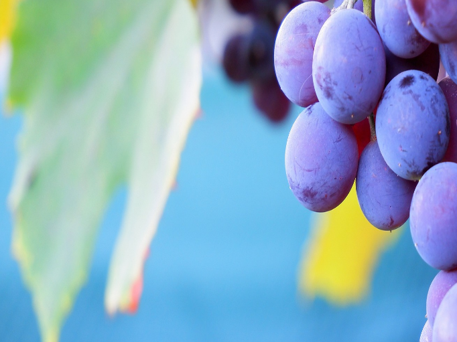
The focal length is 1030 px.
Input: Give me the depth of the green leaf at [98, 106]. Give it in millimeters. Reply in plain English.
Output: Along the camera's viewing axis, the green leaf at [98, 106] is 230 millimeters out.
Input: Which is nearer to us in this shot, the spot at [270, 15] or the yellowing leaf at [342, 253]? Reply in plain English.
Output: Comparing the spot at [270, 15] and the yellowing leaf at [342, 253], the smaller distance from the camera belongs to the spot at [270, 15].
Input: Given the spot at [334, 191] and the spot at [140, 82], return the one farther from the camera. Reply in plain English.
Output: Measured from the camera, the farther of the spot at [334, 191] and the spot at [140, 82] is the spot at [140, 82].
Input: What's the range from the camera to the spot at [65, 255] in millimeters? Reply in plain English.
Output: The distance between the lens and the spot at [65, 255] is 219 millimeters.
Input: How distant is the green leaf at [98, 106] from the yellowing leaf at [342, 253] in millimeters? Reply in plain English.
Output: The segment joining the yellowing leaf at [342, 253] and the green leaf at [98, 106] has a length of 100 millimeters.
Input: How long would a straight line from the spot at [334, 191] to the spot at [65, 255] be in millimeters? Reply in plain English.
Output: The distance separating the spot at [334, 191] and the spot at [65, 255] is roughly 98 millimeters.
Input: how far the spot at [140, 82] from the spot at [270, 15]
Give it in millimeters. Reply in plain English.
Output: Taking depth into account, the spot at [140, 82] and the spot at [270, 15] are 45 millimeters apart.
